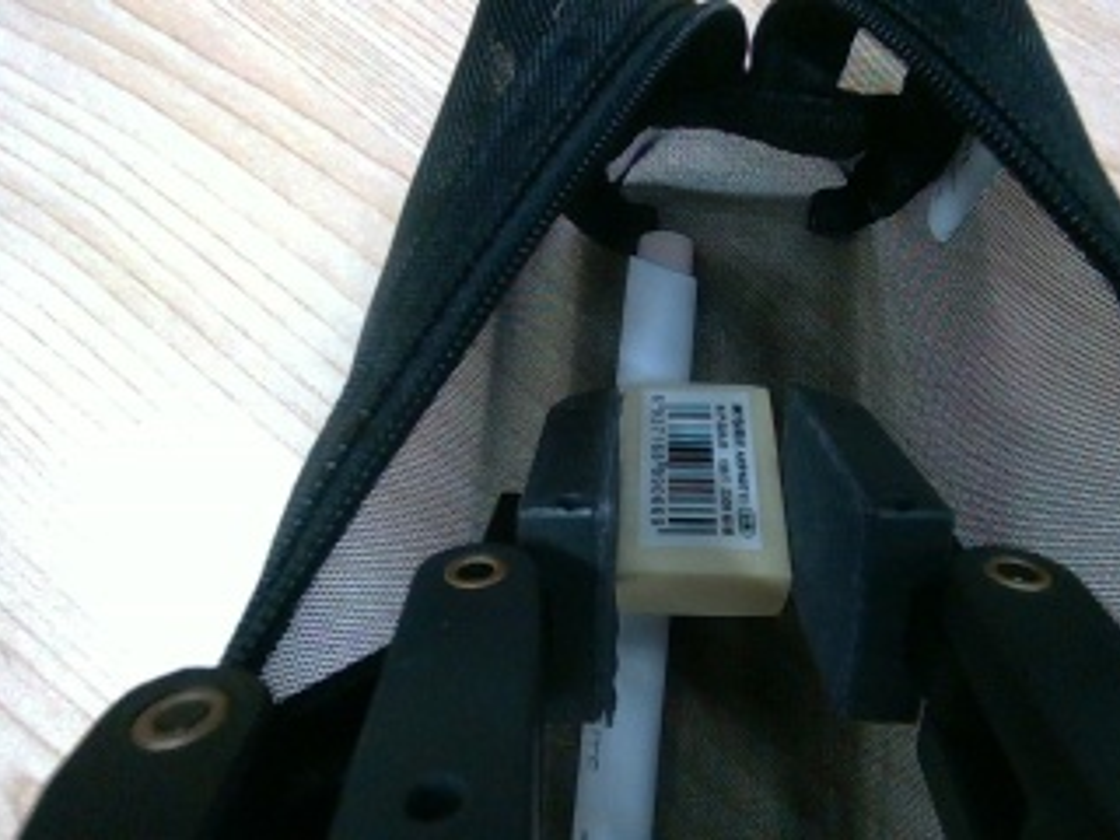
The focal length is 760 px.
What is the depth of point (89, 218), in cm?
15.3
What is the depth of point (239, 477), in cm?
14.0
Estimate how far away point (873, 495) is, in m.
0.074
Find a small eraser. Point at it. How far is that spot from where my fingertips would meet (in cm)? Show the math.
Where the fingertips would meet: at (685, 463), depth ~ 11.2 cm
Small eraser: at (701, 533), depth ~ 8.8 cm
Ahead = object depth - fingertip depth = 8.8 - 11.2 = -2.4 cm
Right of the fingertips ~ 0.0 cm
Down from the fingertips ~ 0.7 cm
Straight-line distance = sqrt(ahead**2 + right**2 + down**2) = sqrt((-2.4)**2 + 0.0**2 + 0.7**2) = 2.5 cm
